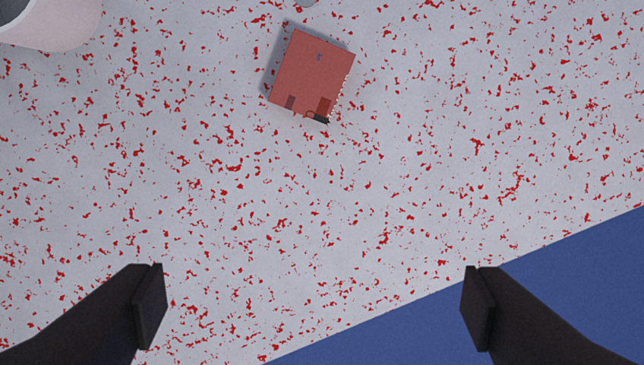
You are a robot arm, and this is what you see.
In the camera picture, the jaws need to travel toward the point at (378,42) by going up.
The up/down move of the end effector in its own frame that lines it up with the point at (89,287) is 18 cm down.
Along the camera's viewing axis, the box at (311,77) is 38 cm out.
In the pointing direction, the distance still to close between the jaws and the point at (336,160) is 30 cm.
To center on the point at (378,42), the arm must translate right.
